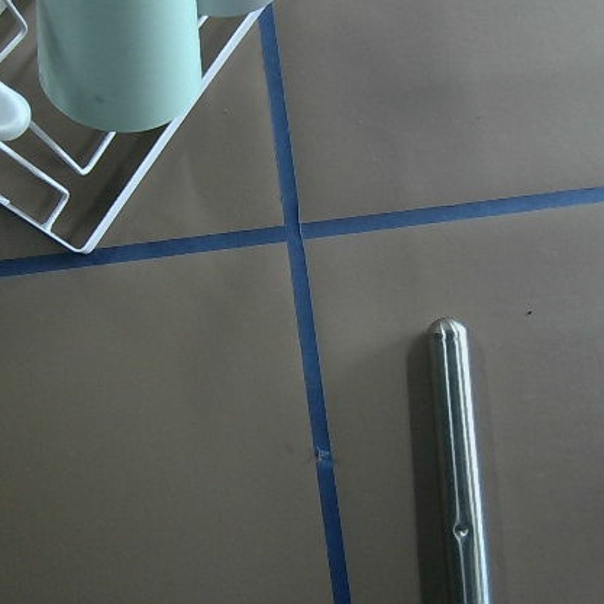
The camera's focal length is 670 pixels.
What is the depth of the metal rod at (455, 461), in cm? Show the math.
Actual size: about 2.1 cm
Edges: (441, 463), (478, 460)
Size in the image = sqrt((478 - 441)^2 + (463 - 460)^2) = 37 px
Depth = focal length * actual size / size in the image = 670 * 2.1 / 37 = 38.0 cm
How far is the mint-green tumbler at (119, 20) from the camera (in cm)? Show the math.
Actual size: about 6.4 cm
Edges: (38, 20), (196, 20)
Size in the image = 196 - 38 = 158 px
Depth = focal length * actual size / size in the image = 670 * 6.4 / 158 = 27.1 cm
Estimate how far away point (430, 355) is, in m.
0.395
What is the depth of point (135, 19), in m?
0.266
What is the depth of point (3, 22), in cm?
40.1
